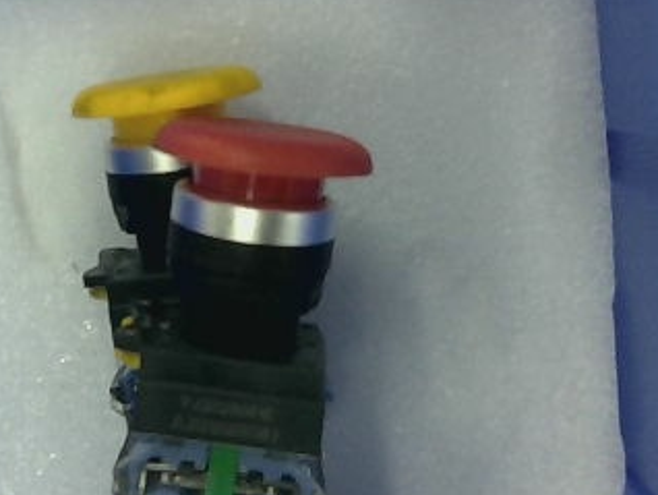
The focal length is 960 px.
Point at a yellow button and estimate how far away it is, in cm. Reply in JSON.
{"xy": [141, 104], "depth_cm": 18.2}
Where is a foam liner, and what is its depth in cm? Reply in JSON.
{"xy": [431, 40], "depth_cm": 21.2}
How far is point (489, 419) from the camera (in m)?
0.222
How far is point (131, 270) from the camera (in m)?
0.198
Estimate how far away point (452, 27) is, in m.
0.211
